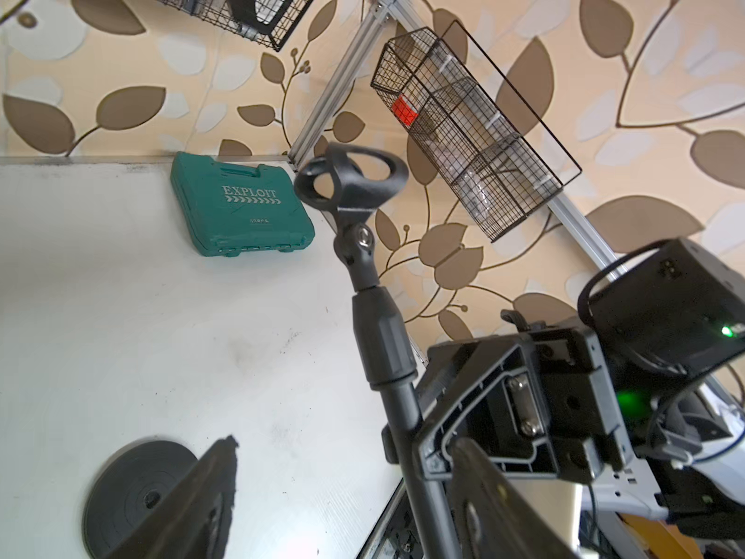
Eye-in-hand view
Operator: Is the black stand pole seen at column 383, row 338 sitting left or right of the fingertips?
(A) right
(B) left
Robot: (A) right
Operator: Report the distance the black stand pole seen at column 383, row 338 lies ahead of the fingertips along the gripper's heading.
(A) 5.8 cm
(B) 1.5 cm
(C) 0.8 cm
(D) 3.0 cm
Robot: (A) 5.8 cm
Operator: Gripper-to-mic clip seen at column 350, row 179 alignment offset, please.
(A) right by 0.2 cm, then down by 5.9 cm
(B) right by 0.2 cm, then up by 5.9 cm
Robot: (B) right by 0.2 cm, then up by 5.9 cm
Operator: How far does the arm still need to advance before the fingertips are even with the mic clip seen at column 350, row 179?
(A) 9.9 cm
(B) 32.6 cm
(C) 59.0 cm
(D) 18.0 cm
Robot: (A) 9.9 cm
